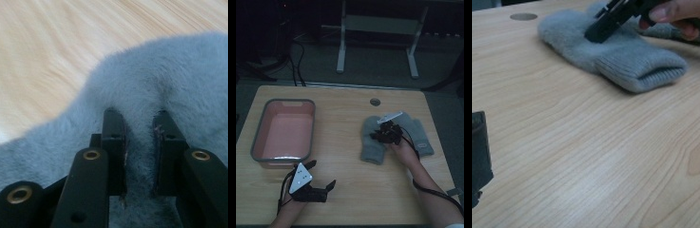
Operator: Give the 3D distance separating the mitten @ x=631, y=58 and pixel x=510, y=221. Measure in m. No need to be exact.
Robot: The distance of the mitten @ x=631, y=58 from pixel x=510, y=221 is about 0.18 metres.
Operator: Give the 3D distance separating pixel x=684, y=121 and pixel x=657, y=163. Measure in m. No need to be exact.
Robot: The distance of pixel x=684, y=121 from pixel x=657, y=163 is about 0.06 metres.
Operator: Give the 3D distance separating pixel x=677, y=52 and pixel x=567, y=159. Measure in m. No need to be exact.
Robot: The distance of pixel x=677, y=52 from pixel x=567, y=159 is about 0.26 metres.
